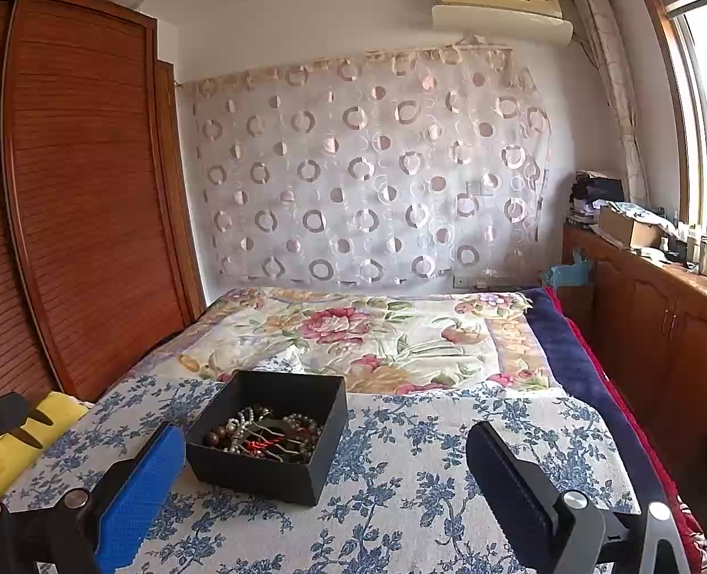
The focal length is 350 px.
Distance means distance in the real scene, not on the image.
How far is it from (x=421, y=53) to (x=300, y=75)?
2.471 feet

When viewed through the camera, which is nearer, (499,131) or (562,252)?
(499,131)

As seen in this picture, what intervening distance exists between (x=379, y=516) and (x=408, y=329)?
999mm

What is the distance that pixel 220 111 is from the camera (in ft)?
6.60

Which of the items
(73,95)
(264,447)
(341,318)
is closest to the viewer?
(264,447)

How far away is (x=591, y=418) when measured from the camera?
0.31 meters

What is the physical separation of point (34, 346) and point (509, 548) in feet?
3.66

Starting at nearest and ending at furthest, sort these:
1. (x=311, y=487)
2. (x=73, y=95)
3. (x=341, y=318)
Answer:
1. (x=311, y=487)
2. (x=73, y=95)
3. (x=341, y=318)

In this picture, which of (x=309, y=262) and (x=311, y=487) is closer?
(x=311, y=487)

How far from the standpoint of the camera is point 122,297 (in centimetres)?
103.0

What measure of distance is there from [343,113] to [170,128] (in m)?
1.14

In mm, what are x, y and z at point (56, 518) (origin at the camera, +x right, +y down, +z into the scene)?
(-66, 49, 42)

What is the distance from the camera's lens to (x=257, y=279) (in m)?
2.37

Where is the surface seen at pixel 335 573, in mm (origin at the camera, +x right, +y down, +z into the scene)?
(-9, 208, 191)

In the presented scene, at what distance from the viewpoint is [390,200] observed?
208.5 centimetres

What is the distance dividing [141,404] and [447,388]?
2.307ft

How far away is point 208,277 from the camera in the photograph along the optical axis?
2400mm

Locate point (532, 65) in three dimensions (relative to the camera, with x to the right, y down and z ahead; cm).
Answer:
(113.9, -142.5, 165.3)

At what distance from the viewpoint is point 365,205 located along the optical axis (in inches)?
83.31

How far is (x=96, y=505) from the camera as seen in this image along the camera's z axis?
0.169ft

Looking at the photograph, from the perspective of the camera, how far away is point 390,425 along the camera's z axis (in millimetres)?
352

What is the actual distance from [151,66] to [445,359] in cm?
160.5

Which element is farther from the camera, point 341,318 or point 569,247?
point 569,247
